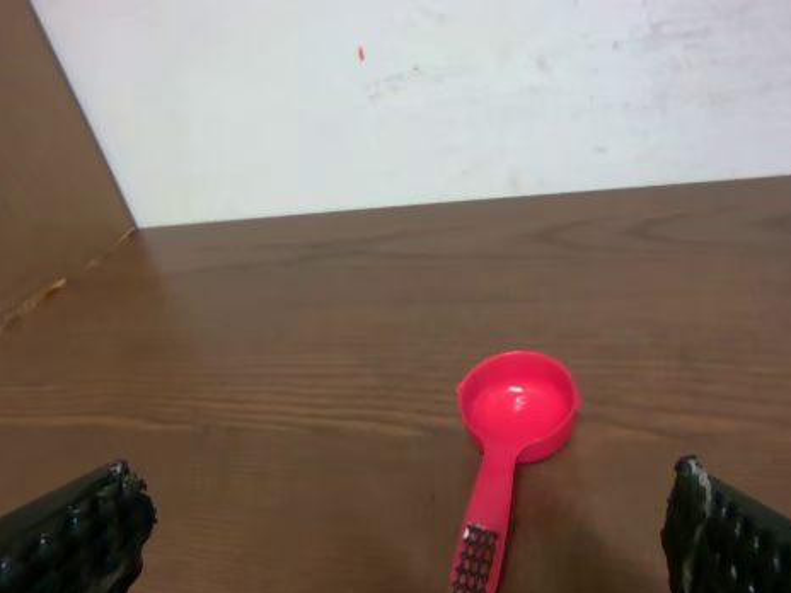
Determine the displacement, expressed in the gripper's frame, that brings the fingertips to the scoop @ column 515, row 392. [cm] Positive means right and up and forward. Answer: [6.1, -12.0, 20.4]
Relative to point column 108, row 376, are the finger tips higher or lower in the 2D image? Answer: lower
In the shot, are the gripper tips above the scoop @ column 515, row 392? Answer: nope
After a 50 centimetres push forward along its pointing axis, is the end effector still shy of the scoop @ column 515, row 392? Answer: nope
